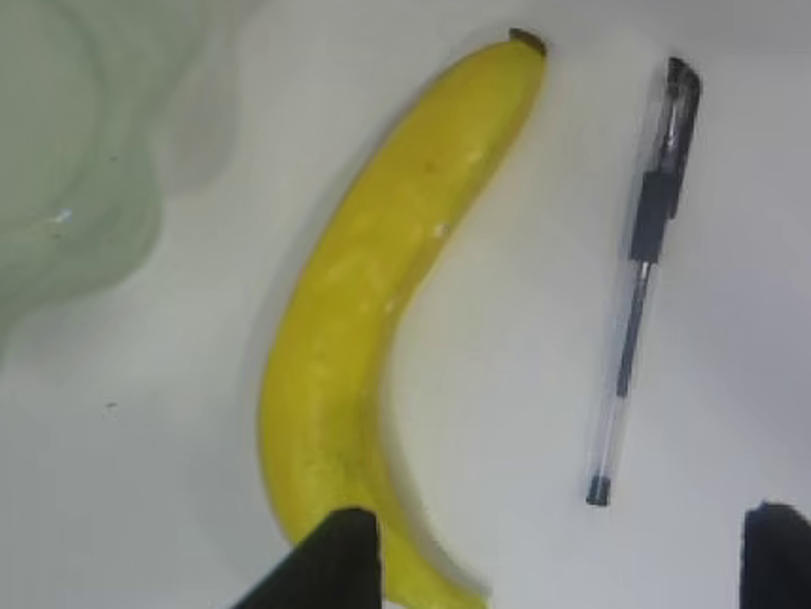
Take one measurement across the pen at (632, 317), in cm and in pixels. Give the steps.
Actual span ~ 14.9 cm
Edges: (591, 503), (688, 67)
Apparent span = sqrt((688 - 591)**2 + (503 - 67)**2) = 447 px
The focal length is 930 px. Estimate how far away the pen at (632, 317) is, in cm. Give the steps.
Distance from the camera = focal length * actual span / apparent span = 930 * 14.9 / 447 = 31.0 cm
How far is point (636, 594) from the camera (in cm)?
31.6
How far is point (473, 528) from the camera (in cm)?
32.3
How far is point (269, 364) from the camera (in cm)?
29.8
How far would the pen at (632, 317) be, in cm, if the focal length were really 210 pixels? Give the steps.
Distance from the camera = focal length * actual span / apparent span = 210 * 14.9 / 447 = 7.0 cm
